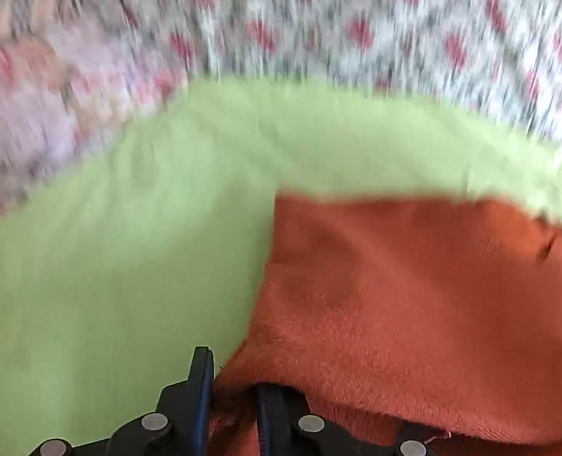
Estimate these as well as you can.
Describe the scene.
A black gripper reaches in from the bottom edge, next to a rust-orange piece of fabric. The fabric lies on a plain light green cloth. Behind it are floral-patterned fabrics in white, grey, pink and red.

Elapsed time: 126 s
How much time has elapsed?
126 seconds have elapsed.

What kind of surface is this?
Layered fabrics, perhaps bedding

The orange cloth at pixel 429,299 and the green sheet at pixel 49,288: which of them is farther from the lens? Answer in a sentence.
Depth comparison of the orange cloth at pixel 429,299 and the green sheet at pixel 49,288: the farther is the green sheet.

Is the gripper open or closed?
The gripper looks partly open, with a small gap between its finger tips.

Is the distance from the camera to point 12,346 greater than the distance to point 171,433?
Yes.

